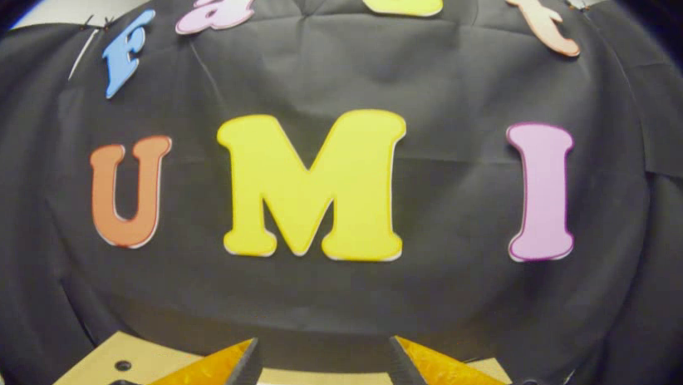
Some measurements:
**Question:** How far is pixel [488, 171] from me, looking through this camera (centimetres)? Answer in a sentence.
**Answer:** That's 44.5 cm.

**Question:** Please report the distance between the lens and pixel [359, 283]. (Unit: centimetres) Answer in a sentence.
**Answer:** That's 48.4 cm.

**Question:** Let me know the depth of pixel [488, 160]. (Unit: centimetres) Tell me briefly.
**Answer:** Estimated at 44.6 cm.

